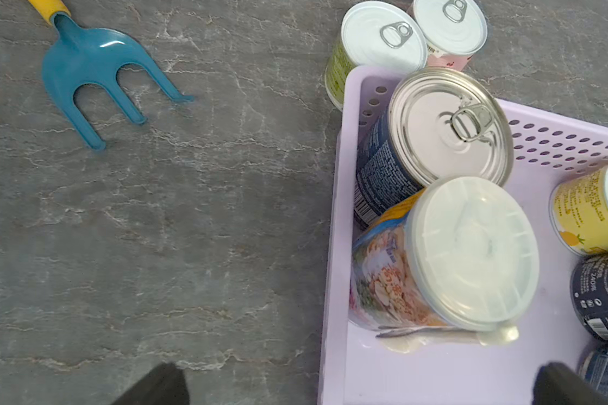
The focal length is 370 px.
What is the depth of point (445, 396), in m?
0.279
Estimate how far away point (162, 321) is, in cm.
24.1
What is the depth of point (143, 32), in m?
0.304
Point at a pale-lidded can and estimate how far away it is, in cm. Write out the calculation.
Pixel: (380, 38)
Edge pixels: (326, 68), (415, 22)
Size in pixels = sqrt((415 - 326)^2 + (68 - 22)^2) = 100 px
Real size: about 8.4 cm
Distance = focal length * real size / size in pixels = 370 * 8.4 / 100 = 31.1 cm
